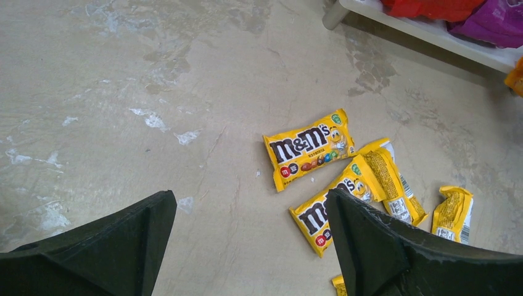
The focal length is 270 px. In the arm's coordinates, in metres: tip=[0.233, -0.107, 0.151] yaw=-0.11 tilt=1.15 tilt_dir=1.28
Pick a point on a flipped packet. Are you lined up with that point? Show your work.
Flipped packet: at (304, 148)
Going straight down, the gripper lands at: (207, 209)
Gap right in the picture ≈ 0.103 m
Gap up in the picture ≈ 0.071 m
Picture right, in the arm's axes = (cos(yaw), sin(yaw)) = (cos(-0.11), sin(-0.11)) = (0.994, -0.110)
Picture up, in the arm's axes = (-sin(yaw), cos(yaw)) = (0.110, 0.994)
Move = gap right · picture right + gap up · picture up = 0.103 · (0.994, -0.110) + 0.071 · (0.110, 0.994) = (0.110, 0.059) m
Target = tip + move = (0.233, -0.107) + (0.110, 0.059) = (0.343, -0.048) m
Length of the move = √(0.110² + 0.059²) = 0.125 m
Lined up (within 0.02 m)? 0.125 ≥ 0.02, so no
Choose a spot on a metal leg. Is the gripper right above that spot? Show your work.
Metal leg: at (333, 21)
Going straight down, the gripper lands at: (207, 209)
Gap right in the picture ≈ 0.161 m
Gap up in the picture ≈ 0.268 m
Picture right, in the arm's axes = (cos(yaw), sin(yaw)) = (cos(-0.11), sin(-0.11)) = (0.994, -0.110)
Picture up, in the arm's axes = (-sin(yaw), cos(yaw)) = (0.110, 0.994)
Move = gap right · picture right + gap up · picture up = 0.161 · (0.994, -0.110) + 0.268 · (0.110, 0.994) = (0.190, 0.249) m
Target = tip + move = (0.233, -0.107) + (0.190, 0.249) = (0.423, 0.142) m
Length of the move = √(0.190² + 0.249²) = 0.313 m
Lined up (within 0.02 m)? 0.313 ≥ 0.02, so no
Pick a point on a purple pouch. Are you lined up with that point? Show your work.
Purple pouch: at (493, 26)
Going straight down, the gripper lands at: (207, 209)
Gap right in the picture ≈ 0.358 m
Gap up in the picture ≈ 0.251 m
Picture right, in the arm's axes = (cos(yaw), sin(yaw)) = (cos(-0.11), sin(-0.11)) = (0.994, -0.110)
Picture up, in the arm's axes = (-sin(yaw), cos(yaw)) = (0.110, 0.994)
Move = gap right · picture right + gap up · picture up = 0.358 · (0.994, -0.110) + 0.251 · (0.110, 0.994) = (0.383, 0.210) m
Target = tip + move = (0.233, -0.107) + (0.383, 0.210) = (0.616, 0.103) m
Length of the move = √(0.383² + 0.210²) = 0.437 m
Lined up (within 0.02 m)? 0.437 ≥ 0.02, so no
